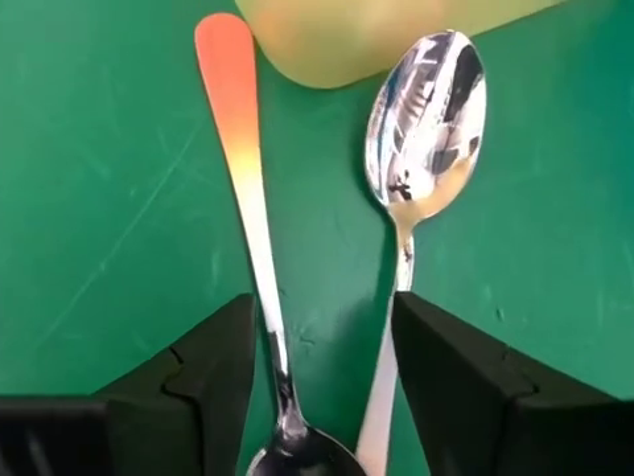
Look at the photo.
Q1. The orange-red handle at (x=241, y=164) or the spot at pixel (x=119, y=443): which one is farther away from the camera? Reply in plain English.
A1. Looking at the orange-red handle at (x=241, y=164) and the spot at pixel (x=119, y=443), the one further back is the orange-red handle at (x=241, y=164).

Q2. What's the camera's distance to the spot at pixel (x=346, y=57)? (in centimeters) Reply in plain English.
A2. The camera sees the spot at pixel (x=346, y=57) at a depth of 12.8 cm.

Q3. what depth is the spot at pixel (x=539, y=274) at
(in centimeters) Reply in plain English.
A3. The distance from the camera to the spot at pixel (x=539, y=274) is 13.4 cm.

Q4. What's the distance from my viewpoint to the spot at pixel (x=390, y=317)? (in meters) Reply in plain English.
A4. The spot at pixel (x=390, y=317) sits 0.121 m from the camera.

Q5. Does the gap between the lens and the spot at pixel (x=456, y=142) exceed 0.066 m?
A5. Yes.

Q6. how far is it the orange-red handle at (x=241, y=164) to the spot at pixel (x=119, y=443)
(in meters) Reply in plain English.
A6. The orange-red handle at (x=241, y=164) and the spot at pixel (x=119, y=443) sit about 0.094 m from each other.

